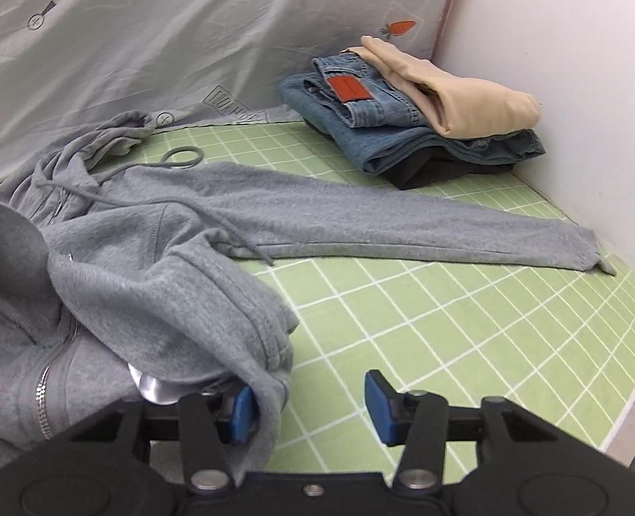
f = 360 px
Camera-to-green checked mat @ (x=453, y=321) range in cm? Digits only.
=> 27.8
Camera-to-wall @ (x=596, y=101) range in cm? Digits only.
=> 37.4
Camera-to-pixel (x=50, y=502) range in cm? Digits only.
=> 3.6
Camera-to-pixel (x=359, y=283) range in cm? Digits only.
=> 30.0
